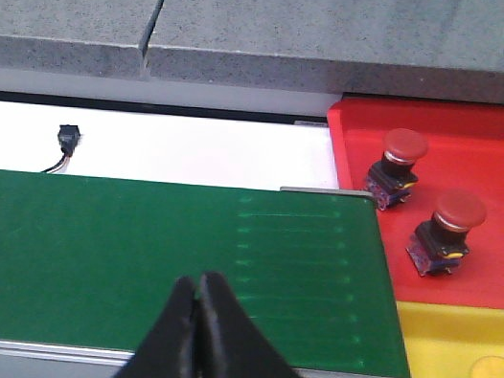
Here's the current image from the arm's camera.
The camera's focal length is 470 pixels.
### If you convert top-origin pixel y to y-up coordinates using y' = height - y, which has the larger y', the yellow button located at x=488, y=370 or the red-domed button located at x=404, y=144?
The red-domed button

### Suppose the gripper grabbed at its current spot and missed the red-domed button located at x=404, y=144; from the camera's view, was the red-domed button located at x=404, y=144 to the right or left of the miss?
Right

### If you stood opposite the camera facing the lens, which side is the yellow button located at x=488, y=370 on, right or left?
Left

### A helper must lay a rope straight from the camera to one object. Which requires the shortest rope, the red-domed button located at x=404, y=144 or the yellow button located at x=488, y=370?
The yellow button

